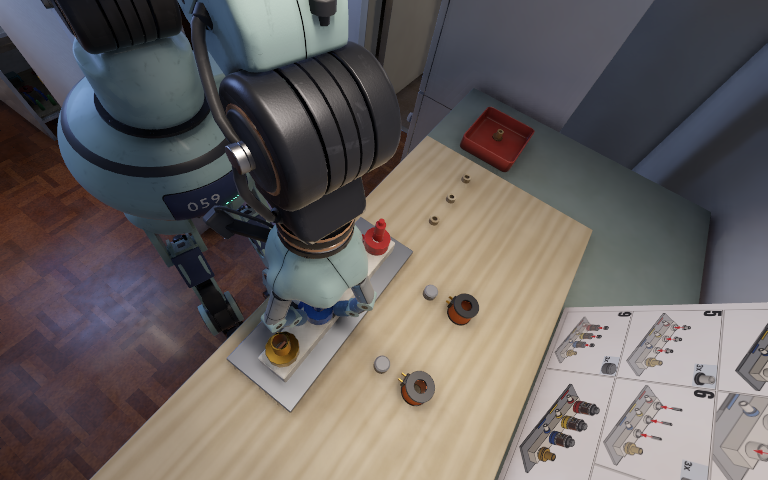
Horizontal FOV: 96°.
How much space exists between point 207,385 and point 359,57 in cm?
39.6

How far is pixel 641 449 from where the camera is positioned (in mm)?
333

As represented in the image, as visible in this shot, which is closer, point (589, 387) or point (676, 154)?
point (589, 387)

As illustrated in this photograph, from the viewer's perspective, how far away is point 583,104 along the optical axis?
1335 mm

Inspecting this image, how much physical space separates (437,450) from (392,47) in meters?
1.912

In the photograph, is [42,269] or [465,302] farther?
[42,269]

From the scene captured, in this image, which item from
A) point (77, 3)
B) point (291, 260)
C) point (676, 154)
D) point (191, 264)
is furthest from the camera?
point (676, 154)

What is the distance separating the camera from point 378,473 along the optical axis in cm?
38.3

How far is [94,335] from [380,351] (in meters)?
1.308

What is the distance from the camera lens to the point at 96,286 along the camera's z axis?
1.332 meters

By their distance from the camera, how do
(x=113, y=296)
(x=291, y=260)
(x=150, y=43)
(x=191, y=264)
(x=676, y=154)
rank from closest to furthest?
(x=291, y=260), (x=150, y=43), (x=191, y=264), (x=676, y=154), (x=113, y=296)

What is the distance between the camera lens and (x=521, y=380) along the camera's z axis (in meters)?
0.460

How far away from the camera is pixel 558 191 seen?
67.5 cm

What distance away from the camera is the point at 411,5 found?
1.762 meters

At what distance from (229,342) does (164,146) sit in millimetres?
348

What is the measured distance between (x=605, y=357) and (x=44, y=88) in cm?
242.9

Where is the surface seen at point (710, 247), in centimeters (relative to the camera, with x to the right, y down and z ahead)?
(61.7, 1.4, 66.0)

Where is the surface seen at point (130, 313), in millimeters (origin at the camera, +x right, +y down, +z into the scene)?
(-942, 273, 1298)

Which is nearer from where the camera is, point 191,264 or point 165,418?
point 165,418

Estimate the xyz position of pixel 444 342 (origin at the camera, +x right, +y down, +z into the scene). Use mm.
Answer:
(82, 138, 472)

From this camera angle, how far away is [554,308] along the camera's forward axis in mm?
524

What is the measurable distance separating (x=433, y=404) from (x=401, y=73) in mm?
2069

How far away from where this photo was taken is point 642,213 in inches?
26.64
